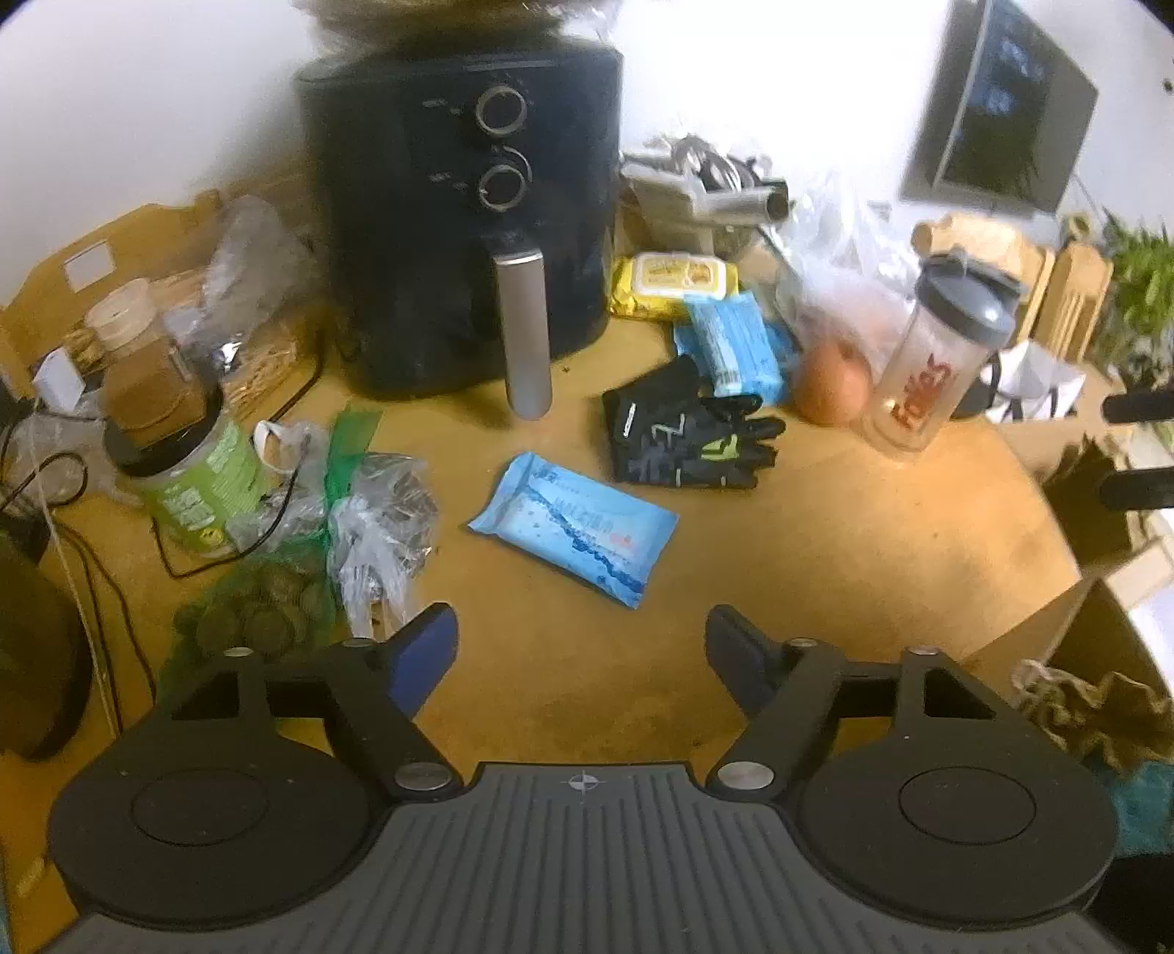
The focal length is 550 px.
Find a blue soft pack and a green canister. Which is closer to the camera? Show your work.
Blue soft pack: at (588, 528), depth ≈ 35.2 cm
Green canister: at (202, 475), depth ≈ 28.0 cm
Compare the depths: 28.0 < 35.2
Closer to the camera: green canister
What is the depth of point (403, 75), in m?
0.232
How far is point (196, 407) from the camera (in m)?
0.259
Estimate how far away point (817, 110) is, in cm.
72.7
